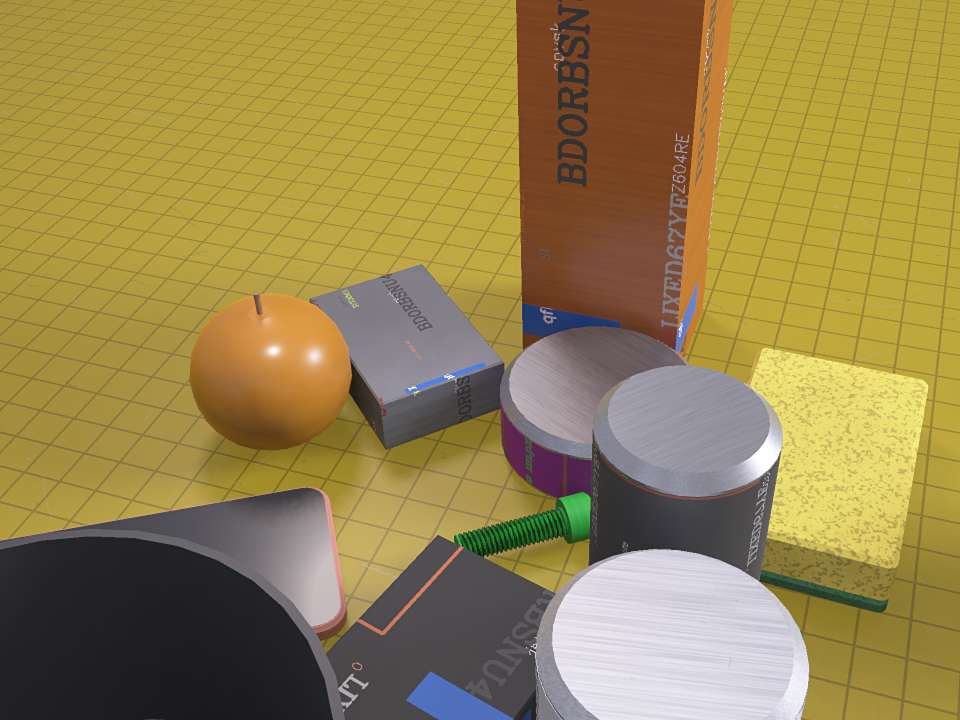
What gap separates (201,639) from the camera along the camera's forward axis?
0.380m

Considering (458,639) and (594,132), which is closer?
(458,639)

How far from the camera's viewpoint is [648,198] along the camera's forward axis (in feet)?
1.598

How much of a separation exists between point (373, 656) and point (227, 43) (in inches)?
23.13

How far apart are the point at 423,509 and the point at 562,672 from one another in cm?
21.6

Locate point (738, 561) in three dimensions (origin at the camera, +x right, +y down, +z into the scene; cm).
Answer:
(7.4, 5.7, 33.6)

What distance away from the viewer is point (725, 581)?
11.83 inches

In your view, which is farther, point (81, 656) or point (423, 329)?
point (423, 329)

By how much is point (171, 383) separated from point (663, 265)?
0.238m

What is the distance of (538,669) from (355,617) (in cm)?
17.6

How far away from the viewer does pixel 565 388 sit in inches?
19.49

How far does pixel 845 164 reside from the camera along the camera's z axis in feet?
2.284

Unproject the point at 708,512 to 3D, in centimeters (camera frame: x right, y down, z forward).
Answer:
(6.2, 4.1, 31.8)

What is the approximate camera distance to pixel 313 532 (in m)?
0.473

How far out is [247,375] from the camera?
481 millimetres

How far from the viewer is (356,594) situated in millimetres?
458

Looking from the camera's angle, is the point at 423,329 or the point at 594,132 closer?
the point at 594,132
